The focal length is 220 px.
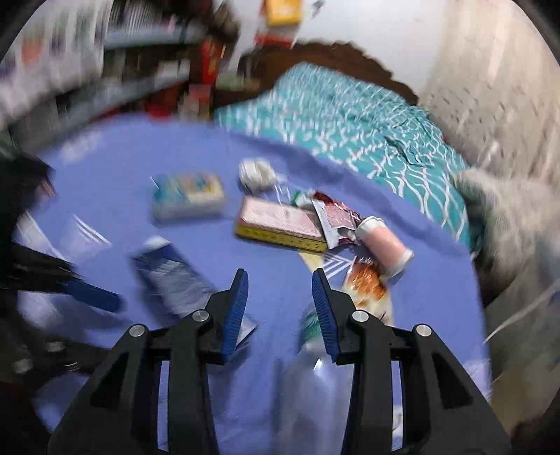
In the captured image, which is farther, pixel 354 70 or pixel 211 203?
pixel 354 70

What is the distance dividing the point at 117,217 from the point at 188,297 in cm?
19.3

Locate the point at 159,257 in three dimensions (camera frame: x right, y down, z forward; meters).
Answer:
(-0.103, 0.028, 0.163)

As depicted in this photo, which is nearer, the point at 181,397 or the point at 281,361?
the point at 181,397

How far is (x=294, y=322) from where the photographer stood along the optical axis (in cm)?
20.5

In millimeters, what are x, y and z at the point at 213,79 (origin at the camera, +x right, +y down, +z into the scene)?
(-588, -1286, 1531)

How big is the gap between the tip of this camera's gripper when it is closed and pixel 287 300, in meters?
0.104

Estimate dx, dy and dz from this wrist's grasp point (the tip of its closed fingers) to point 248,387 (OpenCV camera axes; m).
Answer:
(-0.029, 0.104, 0.017)

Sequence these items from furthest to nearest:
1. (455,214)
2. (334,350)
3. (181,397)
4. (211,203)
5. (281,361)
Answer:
(455,214) → (211,203) → (281,361) → (334,350) → (181,397)

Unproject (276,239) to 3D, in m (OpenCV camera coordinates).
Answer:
(-0.004, 0.019, 0.272)

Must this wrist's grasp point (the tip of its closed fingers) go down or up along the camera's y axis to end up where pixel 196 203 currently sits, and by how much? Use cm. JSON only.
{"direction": "up", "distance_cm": 6.4}

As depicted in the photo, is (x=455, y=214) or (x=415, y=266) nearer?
(x=415, y=266)

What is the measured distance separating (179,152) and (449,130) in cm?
195.6

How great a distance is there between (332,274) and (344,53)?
2.149m

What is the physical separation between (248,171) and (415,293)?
12.98 inches

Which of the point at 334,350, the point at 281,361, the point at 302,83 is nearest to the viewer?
the point at 334,350

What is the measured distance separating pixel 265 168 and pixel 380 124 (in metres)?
1.049

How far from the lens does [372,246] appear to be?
0.279m

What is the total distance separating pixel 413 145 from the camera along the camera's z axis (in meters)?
0.901

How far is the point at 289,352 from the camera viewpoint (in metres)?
0.179

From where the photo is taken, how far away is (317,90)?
1.384 meters

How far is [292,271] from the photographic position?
25.3 cm

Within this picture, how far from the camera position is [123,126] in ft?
1.519

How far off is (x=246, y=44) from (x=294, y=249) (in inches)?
87.73

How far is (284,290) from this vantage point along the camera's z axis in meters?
0.232

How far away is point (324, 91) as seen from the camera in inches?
54.53

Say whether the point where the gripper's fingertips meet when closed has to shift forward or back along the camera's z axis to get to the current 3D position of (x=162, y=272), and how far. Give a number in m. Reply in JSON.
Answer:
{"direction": "forward", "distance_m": 0.026}
